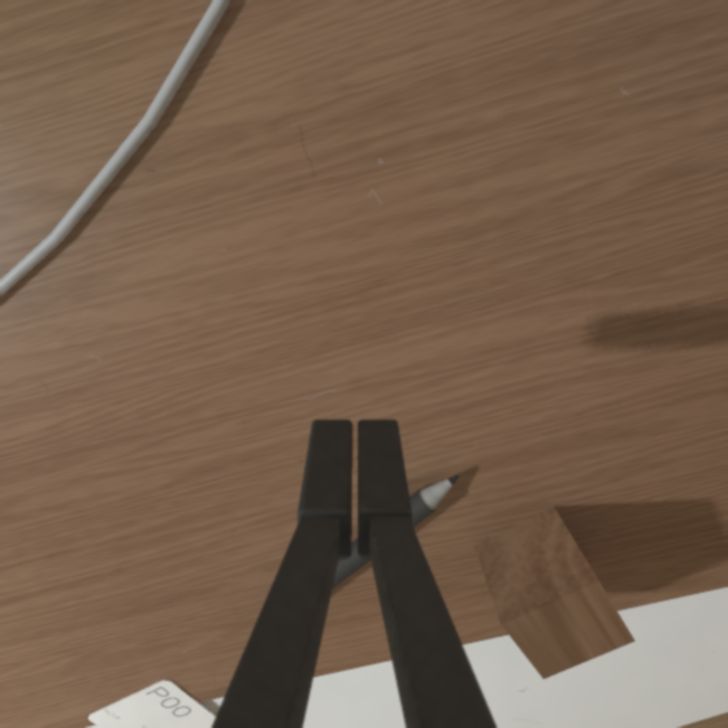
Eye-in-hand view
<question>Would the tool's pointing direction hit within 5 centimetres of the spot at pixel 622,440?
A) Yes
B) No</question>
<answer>B) No</answer>
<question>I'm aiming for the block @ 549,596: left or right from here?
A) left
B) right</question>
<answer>B) right</answer>
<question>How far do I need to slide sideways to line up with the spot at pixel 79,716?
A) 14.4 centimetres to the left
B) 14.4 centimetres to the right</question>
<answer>A) 14.4 centimetres to the left</answer>
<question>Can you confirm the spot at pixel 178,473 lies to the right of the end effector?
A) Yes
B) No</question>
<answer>B) No</answer>
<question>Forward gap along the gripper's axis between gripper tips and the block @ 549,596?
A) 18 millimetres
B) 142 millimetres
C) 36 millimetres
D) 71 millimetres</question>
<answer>A) 18 millimetres</answer>
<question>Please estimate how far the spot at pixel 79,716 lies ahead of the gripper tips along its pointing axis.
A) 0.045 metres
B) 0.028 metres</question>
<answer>A) 0.045 metres</answer>
